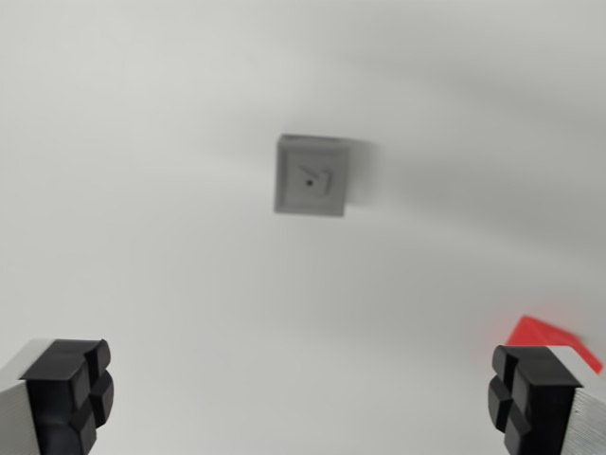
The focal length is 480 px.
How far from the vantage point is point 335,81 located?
1.287 feet

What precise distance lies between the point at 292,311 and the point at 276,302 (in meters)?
0.016

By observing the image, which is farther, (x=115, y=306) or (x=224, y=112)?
(x=115, y=306)

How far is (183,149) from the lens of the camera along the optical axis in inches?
16.10

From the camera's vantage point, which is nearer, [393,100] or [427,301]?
[393,100]

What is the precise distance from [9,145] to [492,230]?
16.64 inches

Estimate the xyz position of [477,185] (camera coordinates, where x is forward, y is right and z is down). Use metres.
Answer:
(0.414, 0.144, -0.038)

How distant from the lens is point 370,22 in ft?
1.246

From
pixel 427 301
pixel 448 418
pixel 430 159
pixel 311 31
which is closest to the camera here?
pixel 311 31

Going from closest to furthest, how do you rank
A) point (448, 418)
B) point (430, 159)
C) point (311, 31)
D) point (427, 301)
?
point (311, 31)
point (430, 159)
point (427, 301)
point (448, 418)

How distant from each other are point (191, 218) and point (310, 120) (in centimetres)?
13.5

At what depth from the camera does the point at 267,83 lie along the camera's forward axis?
394 mm

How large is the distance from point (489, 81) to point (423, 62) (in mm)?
56

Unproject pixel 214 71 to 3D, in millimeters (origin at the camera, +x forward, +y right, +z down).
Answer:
(392, -78, -128)

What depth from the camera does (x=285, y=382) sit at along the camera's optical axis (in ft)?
1.544

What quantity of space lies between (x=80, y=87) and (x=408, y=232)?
0.303m

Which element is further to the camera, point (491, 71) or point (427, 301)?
point (427, 301)

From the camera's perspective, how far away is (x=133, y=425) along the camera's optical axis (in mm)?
486

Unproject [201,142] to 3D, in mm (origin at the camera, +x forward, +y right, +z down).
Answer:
(407, -92, -73)

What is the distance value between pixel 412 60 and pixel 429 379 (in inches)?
11.61

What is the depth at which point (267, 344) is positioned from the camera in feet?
1.506

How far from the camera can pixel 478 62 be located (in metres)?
0.387

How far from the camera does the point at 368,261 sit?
43.5 centimetres
